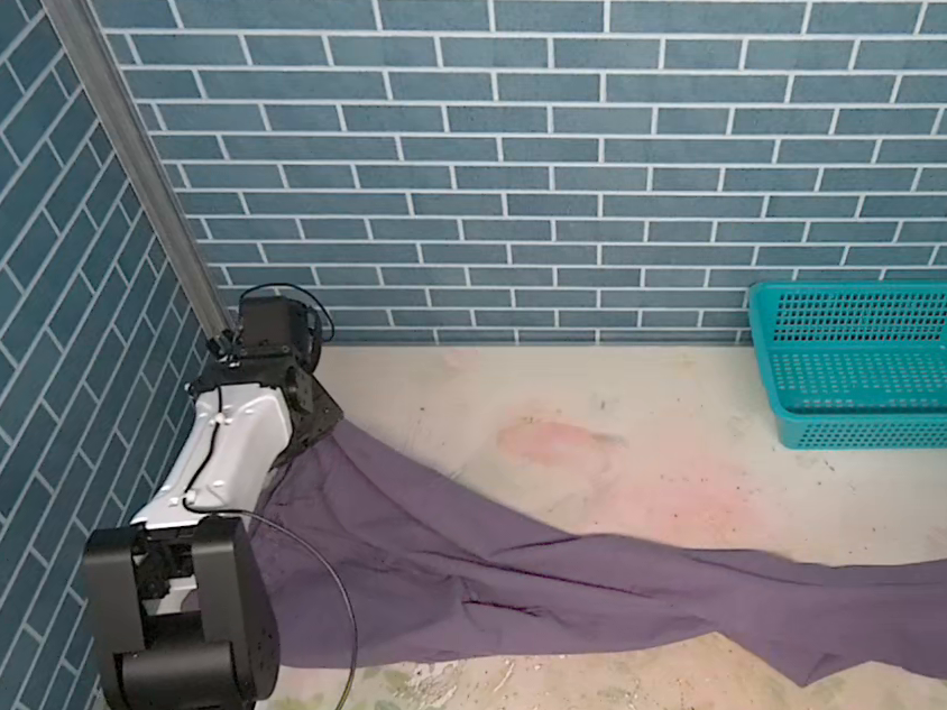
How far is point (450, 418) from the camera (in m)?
1.15
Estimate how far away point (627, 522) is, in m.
1.06
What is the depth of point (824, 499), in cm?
107.8
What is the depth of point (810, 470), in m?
1.10
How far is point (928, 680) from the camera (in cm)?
91.7
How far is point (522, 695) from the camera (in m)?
0.90
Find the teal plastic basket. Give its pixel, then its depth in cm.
(836, 366), 121.6 cm
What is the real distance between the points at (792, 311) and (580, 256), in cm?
31.7
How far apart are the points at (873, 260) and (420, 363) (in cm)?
66.4
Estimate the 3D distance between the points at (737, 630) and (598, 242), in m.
0.54
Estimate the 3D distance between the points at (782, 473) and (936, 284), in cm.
36.6
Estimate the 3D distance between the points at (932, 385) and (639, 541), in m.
0.51
